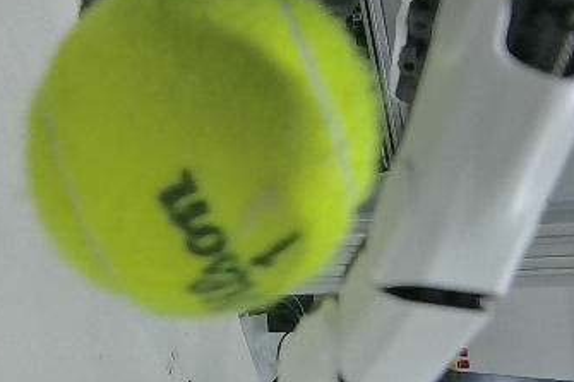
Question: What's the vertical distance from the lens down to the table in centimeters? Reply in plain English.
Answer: It's 26.0 cm up.

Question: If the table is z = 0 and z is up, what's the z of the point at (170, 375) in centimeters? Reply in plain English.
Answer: Its height is 0.0 cm.

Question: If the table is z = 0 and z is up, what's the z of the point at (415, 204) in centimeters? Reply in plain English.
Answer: Its height is 24.8 cm.

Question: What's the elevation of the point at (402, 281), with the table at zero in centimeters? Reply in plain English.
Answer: It's 24.5 cm up.

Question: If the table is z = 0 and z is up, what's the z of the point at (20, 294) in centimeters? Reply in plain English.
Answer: Its height is 0.0 cm.

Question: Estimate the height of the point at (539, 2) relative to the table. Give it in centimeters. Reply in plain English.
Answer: It's 26.3 cm up.

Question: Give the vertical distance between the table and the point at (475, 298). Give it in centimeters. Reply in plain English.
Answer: It's 25.3 cm up.

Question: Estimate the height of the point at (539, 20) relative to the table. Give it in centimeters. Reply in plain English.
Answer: It's 26.3 cm up.

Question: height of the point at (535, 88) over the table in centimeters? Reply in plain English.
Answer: It's 26.2 cm up.

